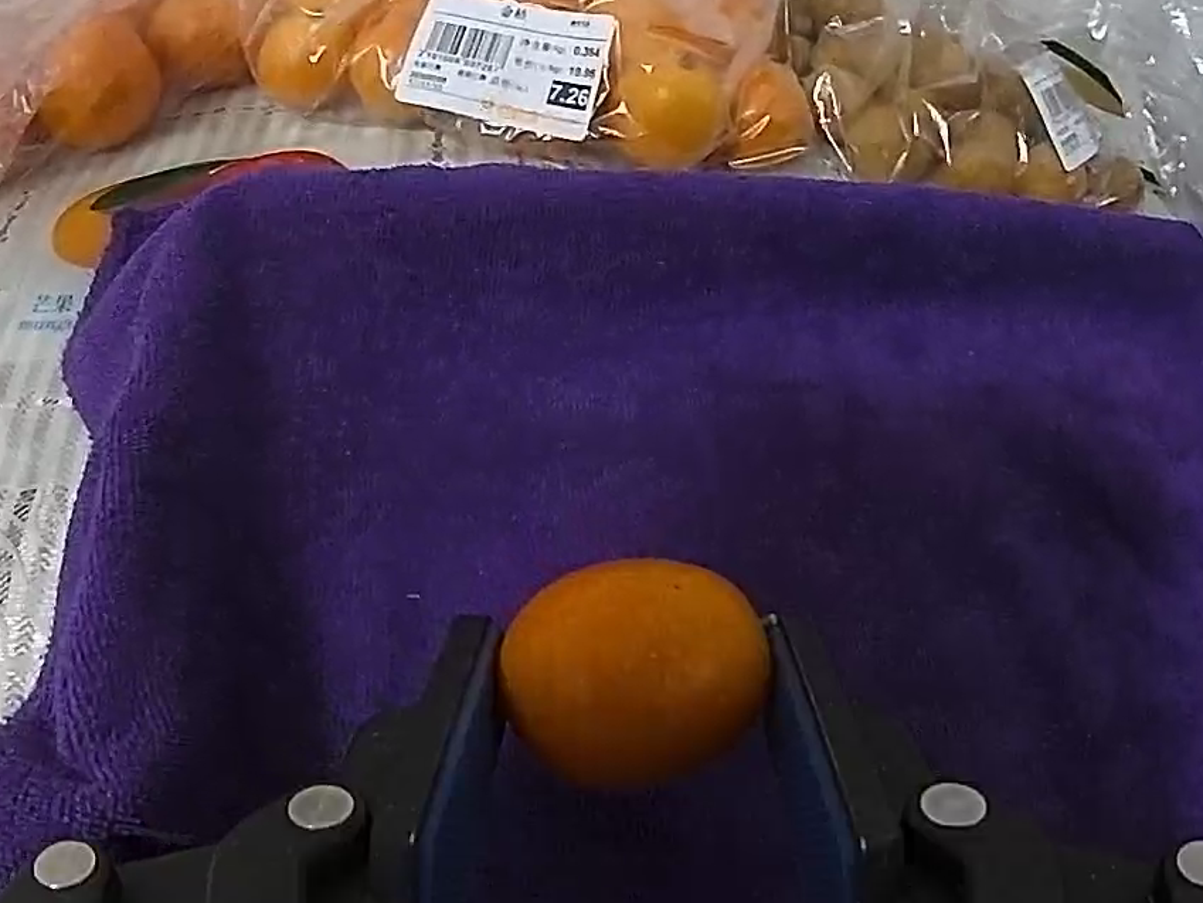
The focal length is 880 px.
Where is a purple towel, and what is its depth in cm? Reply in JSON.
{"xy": [1074, 508], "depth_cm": 17.9}
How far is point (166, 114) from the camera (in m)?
0.232
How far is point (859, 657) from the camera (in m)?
0.150
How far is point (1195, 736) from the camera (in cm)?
14.4
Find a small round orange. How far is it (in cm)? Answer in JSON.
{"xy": [634, 674], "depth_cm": 10.4}
